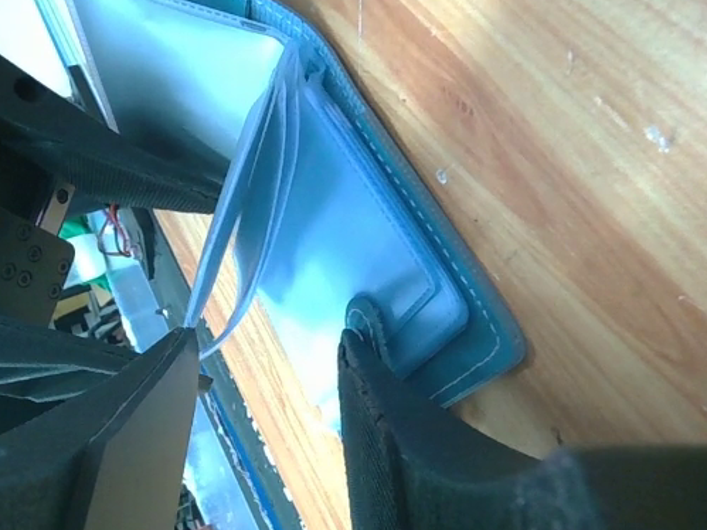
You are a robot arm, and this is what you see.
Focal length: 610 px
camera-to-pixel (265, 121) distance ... 5.6 inches
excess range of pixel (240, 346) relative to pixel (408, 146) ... 7.3 inches
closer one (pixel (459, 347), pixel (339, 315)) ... pixel (459, 347)
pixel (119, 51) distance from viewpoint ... 6.3 inches
